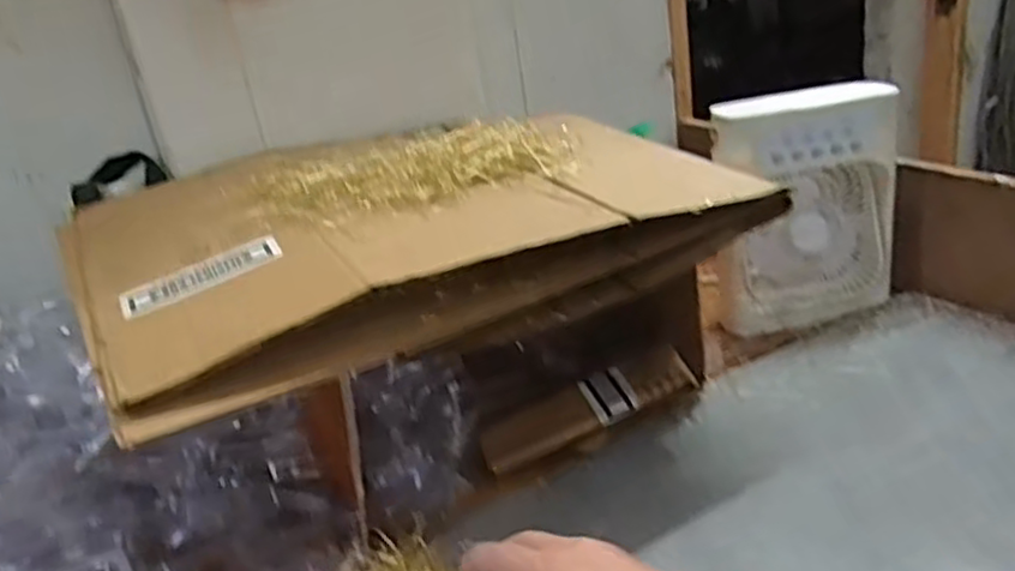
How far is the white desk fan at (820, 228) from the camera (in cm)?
92.4
